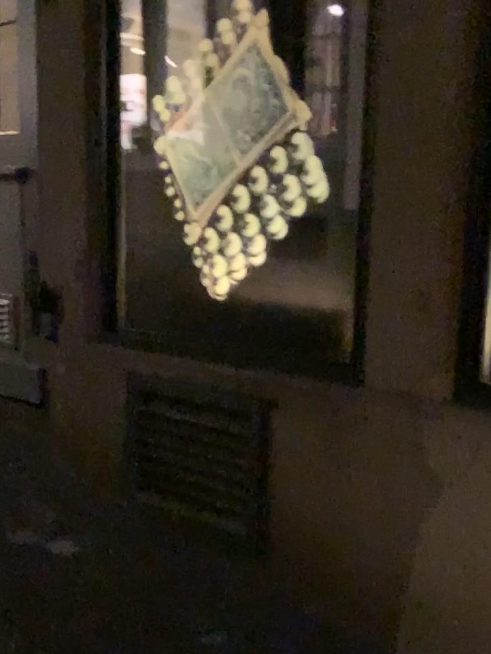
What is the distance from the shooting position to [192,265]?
3280 mm

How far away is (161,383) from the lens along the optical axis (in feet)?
10.8

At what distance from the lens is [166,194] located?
11.0ft

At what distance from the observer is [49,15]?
3874mm

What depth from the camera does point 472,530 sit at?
2.41m

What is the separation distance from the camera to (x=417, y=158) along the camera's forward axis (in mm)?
2552

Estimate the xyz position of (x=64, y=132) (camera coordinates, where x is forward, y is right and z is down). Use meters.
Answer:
(3.81, -0.62, -0.66)

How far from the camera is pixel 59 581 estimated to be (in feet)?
9.51

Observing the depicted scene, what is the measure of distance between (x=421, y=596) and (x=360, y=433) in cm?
43

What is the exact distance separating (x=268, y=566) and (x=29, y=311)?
155 centimetres

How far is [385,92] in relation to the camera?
259 cm

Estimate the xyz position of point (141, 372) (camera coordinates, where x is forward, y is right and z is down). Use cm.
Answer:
(338, -32, 14)

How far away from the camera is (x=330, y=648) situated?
2639 millimetres

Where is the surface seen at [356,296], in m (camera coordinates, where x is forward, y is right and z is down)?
(2.74, 0.28, -0.08)
